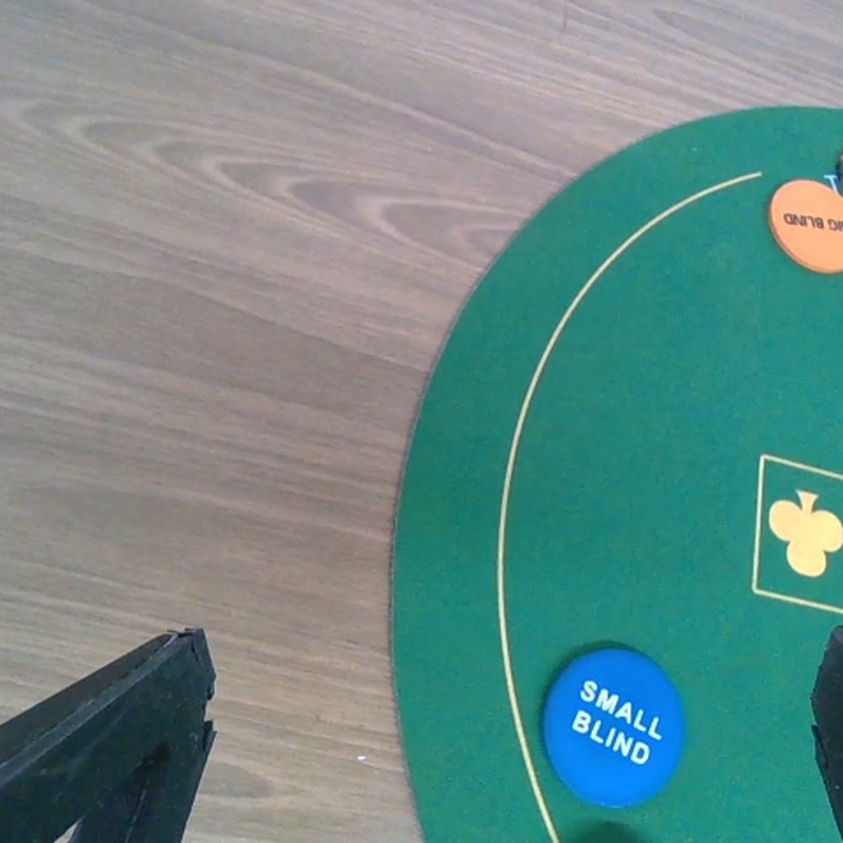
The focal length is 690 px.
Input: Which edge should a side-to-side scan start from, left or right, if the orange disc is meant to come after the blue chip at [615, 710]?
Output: left
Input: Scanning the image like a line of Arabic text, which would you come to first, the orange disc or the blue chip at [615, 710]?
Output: the orange disc
